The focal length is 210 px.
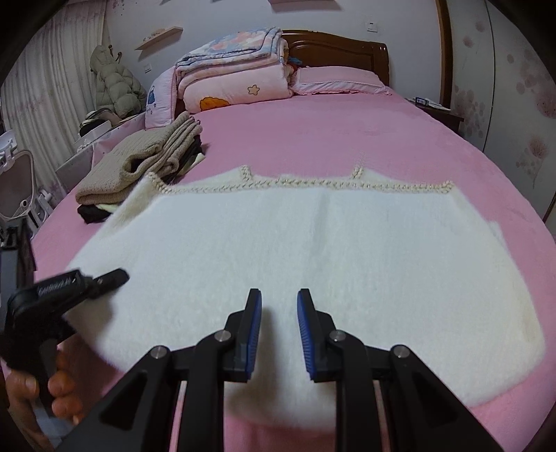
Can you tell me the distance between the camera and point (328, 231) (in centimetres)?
20.1

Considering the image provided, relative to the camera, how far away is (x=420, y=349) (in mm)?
107

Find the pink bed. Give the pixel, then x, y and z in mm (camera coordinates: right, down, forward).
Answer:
(312, 132), at (90, -279, 510)

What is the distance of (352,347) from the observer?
7.1 cm

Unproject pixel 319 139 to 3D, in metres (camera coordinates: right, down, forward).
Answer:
(0.097, -0.235, 0.466)

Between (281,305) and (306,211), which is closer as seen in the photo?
(281,305)

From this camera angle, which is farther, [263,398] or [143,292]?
[143,292]

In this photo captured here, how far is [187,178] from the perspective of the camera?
0.41 metres

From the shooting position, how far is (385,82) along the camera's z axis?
113.7 centimetres

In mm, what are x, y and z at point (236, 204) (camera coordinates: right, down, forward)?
(-52, -40, 254)

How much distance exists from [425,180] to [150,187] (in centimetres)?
46.6

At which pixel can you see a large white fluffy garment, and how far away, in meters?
(312, 250), 0.187 meters

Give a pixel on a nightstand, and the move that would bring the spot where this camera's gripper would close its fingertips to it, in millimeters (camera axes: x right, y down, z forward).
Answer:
(438, 111), offset (1098, -907, 829)

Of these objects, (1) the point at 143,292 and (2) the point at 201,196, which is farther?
(2) the point at 201,196

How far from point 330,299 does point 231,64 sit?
121.3 centimetres

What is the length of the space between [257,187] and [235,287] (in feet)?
0.51

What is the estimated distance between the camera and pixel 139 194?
271mm

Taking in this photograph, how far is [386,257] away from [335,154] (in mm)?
295

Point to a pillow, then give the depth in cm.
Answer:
[340, 81], 99.2 cm

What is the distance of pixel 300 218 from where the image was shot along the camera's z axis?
220mm

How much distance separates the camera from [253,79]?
882 millimetres
